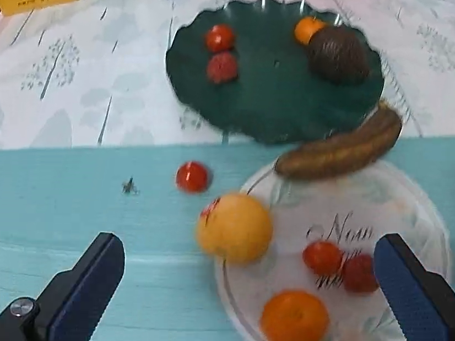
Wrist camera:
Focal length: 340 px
Prompt: Suppose the tomato @ (322, 255) stays put and the rough fruit @ (233, 228) gets nudged toward it. Seen from the camera, does the rough fruit @ (233, 228) slide left or right? Format: JSON
Response: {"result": "right"}

Prompt: Wiping the photo from its right edge toward its left edge, which gets reached sooner, the rough fruit @ (233, 228) or the tomato @ (322, 255)? Format: JSON
Response: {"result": "the tomato"}

